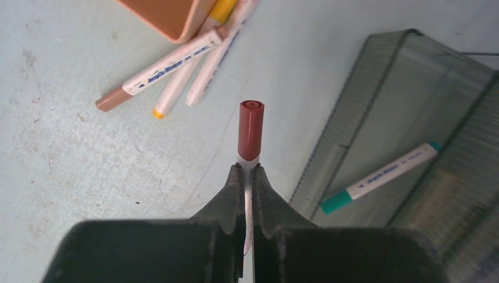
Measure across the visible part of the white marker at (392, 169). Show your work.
Physical span ≈ 12.4 cm
Endpoints: (322, 208), (438, 145)
Span in the image = √((438 − 322)² + (208 − 145)²) = 132 px
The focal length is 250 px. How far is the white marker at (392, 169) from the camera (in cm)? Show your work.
Depth = focal length × physical span / span in the image = 250 × 12.4 / 132 = 23.5 cm
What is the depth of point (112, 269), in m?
0.03
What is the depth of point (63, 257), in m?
0.03
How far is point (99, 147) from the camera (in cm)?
23.0
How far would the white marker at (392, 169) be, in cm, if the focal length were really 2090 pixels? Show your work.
Depth = focal length × physical span / span in the image = 2090 × 12.4 / 132 = 196.3 cm
